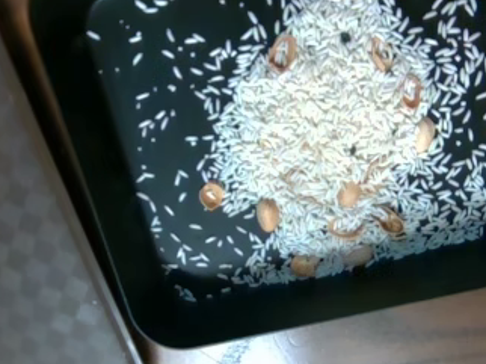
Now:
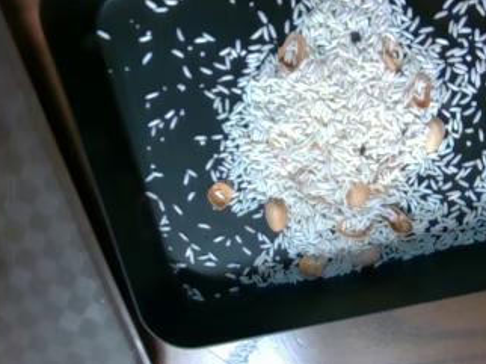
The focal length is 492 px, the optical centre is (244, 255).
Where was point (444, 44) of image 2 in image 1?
[433, 44]
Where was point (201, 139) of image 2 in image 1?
[192, 140]
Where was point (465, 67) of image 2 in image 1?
[454, 67]
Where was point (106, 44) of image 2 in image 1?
[96, 45]
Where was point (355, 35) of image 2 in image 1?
[345, 35]
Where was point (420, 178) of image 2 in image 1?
[410, 178]
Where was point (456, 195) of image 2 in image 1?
[446, 195]
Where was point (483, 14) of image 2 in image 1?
[472, 14]
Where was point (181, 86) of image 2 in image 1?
[172, 87]
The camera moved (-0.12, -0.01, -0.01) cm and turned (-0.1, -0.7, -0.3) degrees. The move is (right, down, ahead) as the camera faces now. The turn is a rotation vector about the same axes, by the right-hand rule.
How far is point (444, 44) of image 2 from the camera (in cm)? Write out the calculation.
Same point in image 1: (433, 44)
Lens distortion: small
Corrected for the turn = (433, 44) rotated by (0.1, 0.7, 0.3) degrees = (441, 43)
Disparity in x = 441 − 444 = -3 px, too small to triangulate
Depth ≈ 23.2 cm
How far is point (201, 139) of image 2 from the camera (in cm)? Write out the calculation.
Same point in image 1: (192, 140)
Lens distortion: small
Corrected for the turn = (192, 140) rotated by (0.1, 0.7, 0.3) degrees = (199, 139)
Disparity in x = 199 − 201 = -2 px, too small to triangulate
Depth ≈ 25.5 cm
